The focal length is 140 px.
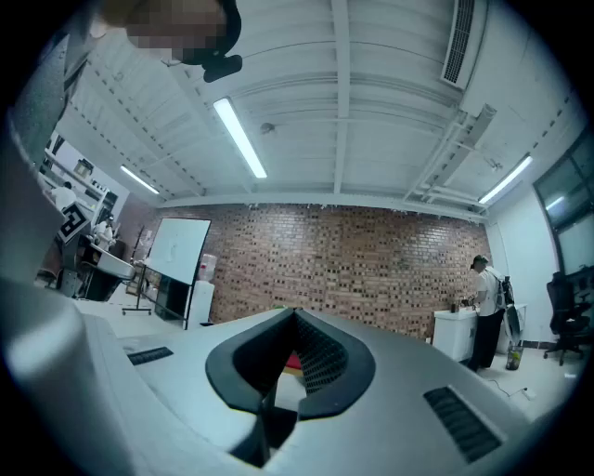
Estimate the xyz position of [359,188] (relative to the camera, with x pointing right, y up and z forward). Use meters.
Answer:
(1.352, 1.015, 2.730)

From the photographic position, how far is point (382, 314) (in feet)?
5.79

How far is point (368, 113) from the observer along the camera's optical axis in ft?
4.38

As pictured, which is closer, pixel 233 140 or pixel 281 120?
pixel 281 120

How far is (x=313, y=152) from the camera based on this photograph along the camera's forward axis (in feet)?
6.94

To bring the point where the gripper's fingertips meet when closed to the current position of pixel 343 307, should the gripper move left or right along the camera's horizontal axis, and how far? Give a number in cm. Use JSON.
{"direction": "right", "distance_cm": 72.7}

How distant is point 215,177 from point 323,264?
3.09m

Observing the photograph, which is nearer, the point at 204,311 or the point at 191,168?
the point at 204,311

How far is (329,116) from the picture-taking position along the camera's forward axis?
149.9cm

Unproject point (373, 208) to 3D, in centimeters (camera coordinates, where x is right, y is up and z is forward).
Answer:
(146.6, 51.9, 241.7)

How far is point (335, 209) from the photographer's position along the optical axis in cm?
253.2

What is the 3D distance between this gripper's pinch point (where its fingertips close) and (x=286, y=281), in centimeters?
220.3

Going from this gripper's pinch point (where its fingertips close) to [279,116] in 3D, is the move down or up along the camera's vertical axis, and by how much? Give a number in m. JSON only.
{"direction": "up", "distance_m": 1.700}

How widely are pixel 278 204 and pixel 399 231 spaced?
2.35 m

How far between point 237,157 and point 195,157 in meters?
0.98

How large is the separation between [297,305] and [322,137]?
2.57 meters

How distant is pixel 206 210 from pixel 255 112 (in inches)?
100.14

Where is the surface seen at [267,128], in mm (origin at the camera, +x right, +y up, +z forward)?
(-336, 1291, 1426)

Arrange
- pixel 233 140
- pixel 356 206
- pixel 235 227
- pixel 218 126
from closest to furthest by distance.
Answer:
pixel 218 126, pixel 233 140, pixel 356 206, pixel 235 227

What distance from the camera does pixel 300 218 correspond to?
258.2 centimetres

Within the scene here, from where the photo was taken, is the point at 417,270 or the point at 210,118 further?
the point at 417,270

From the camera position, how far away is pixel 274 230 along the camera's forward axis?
258.1 cm

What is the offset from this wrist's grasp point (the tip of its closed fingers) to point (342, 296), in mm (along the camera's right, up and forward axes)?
(721, -854, 1862)

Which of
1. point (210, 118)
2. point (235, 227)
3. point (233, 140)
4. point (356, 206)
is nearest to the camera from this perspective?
point (210, 118)

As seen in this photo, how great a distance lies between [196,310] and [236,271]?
955 millimetres

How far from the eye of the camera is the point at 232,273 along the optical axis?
2396 mm

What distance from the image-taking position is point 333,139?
1.82 m
